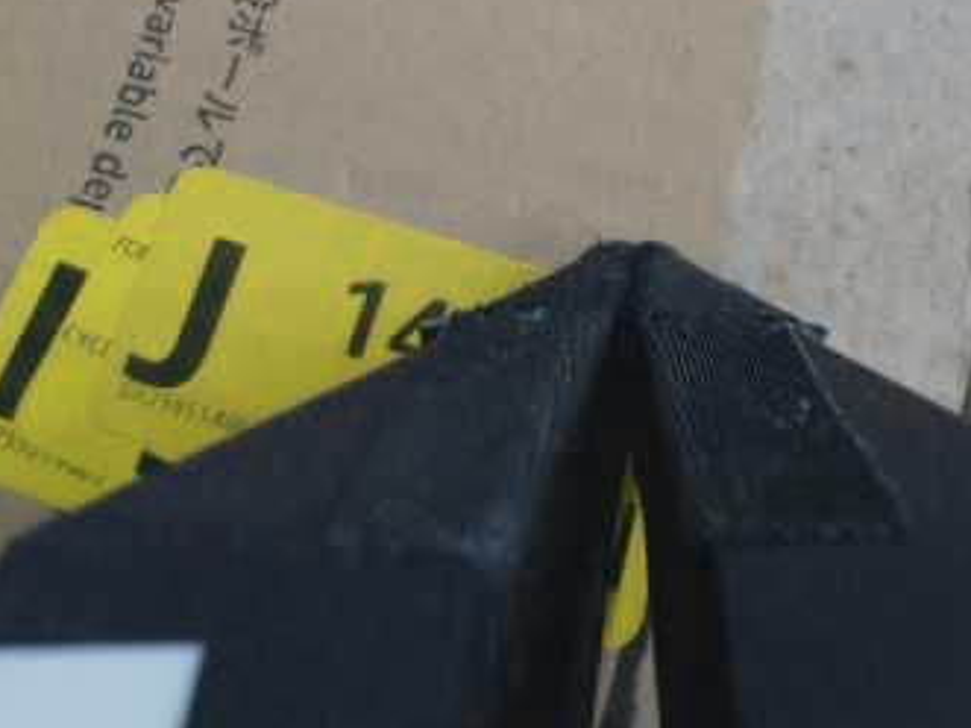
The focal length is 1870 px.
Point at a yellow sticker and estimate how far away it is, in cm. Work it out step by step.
Position in the image: (19, 430)
Endpoints: (36, 498), (58, 214)
Size in pixels = √((58 − 36)² + (498 − 214)²) = 285 px
True size ≈ 2.4 cm
Depth = focal length × true size / size in pixels = 1870 × 2.4 / 285 = 15.7 cm
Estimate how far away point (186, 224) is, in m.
0.16
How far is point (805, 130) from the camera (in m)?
0.17
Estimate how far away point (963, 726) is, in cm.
6.8
